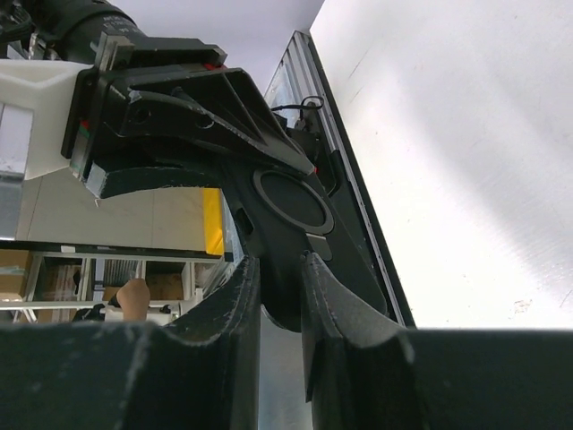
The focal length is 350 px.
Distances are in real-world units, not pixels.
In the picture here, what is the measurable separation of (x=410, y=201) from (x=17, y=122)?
36.2 centimetres

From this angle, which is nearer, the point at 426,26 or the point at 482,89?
the point at 482,89

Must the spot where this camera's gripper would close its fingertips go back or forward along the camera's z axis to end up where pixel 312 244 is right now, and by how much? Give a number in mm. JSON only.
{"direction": "forward", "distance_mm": 35}

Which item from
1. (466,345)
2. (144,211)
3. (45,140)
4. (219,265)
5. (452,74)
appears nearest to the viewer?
(466,345)

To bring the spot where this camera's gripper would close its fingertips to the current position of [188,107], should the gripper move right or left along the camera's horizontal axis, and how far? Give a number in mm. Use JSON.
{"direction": "left", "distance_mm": 47}

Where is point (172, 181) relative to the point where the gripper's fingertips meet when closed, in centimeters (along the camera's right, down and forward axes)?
(-6.6, -3.9, 5.5)

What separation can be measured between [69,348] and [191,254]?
111.26 inches

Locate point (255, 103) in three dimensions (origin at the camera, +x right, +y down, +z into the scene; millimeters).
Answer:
(-21, -75, 228)

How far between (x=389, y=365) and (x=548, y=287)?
30.0 cm

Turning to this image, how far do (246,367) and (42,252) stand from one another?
9.217ft

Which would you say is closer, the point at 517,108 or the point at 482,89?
the point at 517,108

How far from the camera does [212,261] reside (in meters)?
2.791

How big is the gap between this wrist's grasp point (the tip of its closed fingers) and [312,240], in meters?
0.040

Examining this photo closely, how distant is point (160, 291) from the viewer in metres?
2.737

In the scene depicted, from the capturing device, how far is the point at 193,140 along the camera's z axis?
0.609ft

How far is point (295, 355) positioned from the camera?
1.966 ft

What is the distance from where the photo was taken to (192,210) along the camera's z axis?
285.4cm

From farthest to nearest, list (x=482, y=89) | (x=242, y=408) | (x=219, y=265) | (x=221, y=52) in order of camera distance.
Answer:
(x=219, y=265) → (x=482, y=89) → (x=221, y=52) → (x=242, y=408)

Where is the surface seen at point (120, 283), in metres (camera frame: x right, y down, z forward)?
(-1.281, 0.503, 2.650)

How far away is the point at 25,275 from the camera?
2253 millimetres

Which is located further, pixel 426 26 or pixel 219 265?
pixel 219 265

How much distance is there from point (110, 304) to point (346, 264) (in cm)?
103.1

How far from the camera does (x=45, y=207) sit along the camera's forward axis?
7.857 ft

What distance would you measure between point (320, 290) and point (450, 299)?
0.289 metres

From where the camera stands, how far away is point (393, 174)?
42.9 centimetres

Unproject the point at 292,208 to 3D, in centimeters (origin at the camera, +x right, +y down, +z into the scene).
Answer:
(0.3, -0.5, 20.0)

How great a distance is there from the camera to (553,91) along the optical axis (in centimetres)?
27.5
